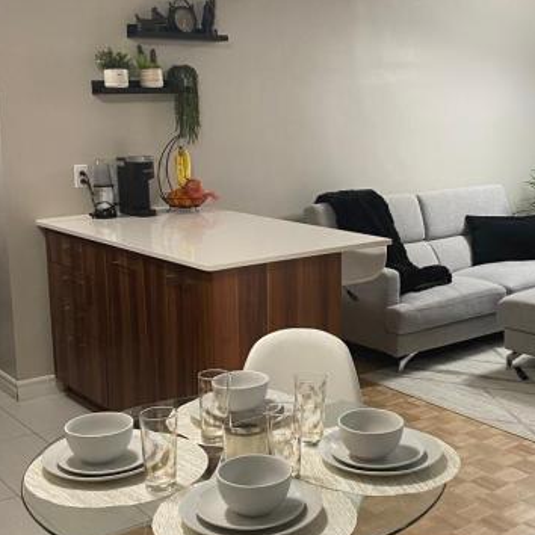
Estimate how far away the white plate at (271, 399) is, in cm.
214.3
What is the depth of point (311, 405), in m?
1.967
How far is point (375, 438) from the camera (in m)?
1.849
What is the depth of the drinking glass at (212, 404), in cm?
197.5
